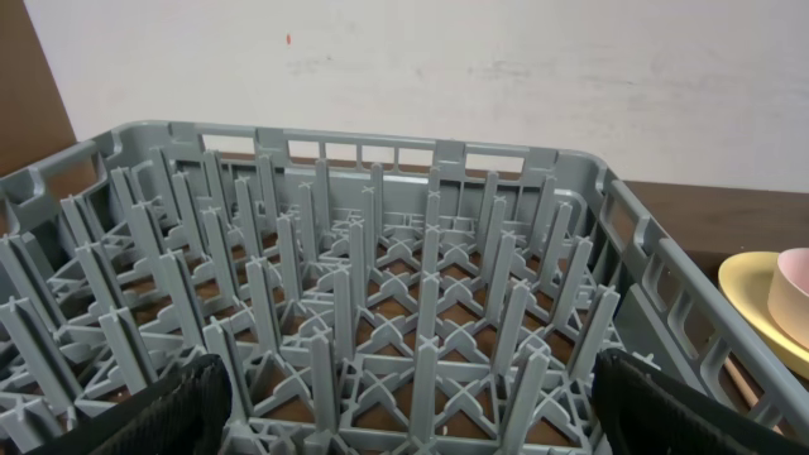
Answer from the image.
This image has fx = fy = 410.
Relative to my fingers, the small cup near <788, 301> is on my right.
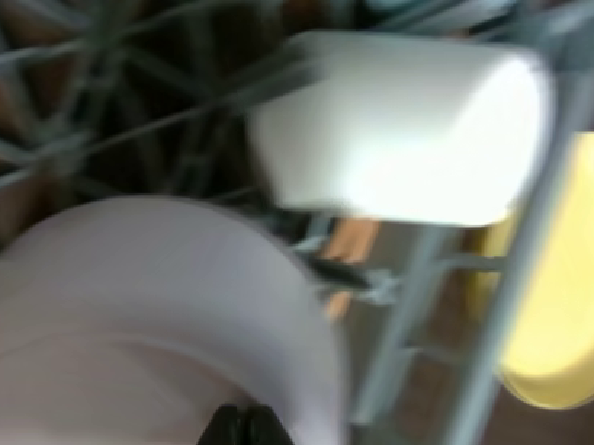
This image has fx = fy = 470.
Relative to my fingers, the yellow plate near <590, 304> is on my right.
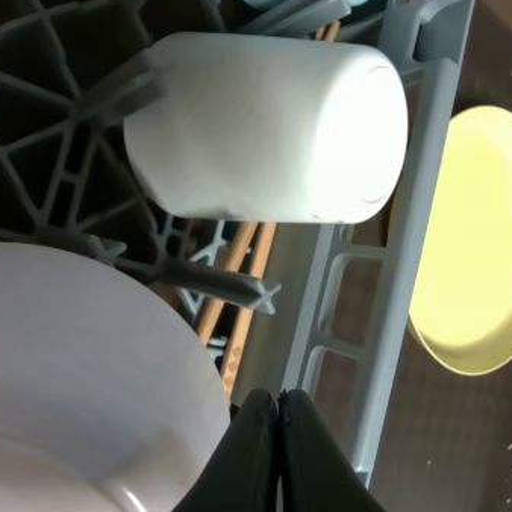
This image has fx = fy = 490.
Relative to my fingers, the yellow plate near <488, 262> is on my right.
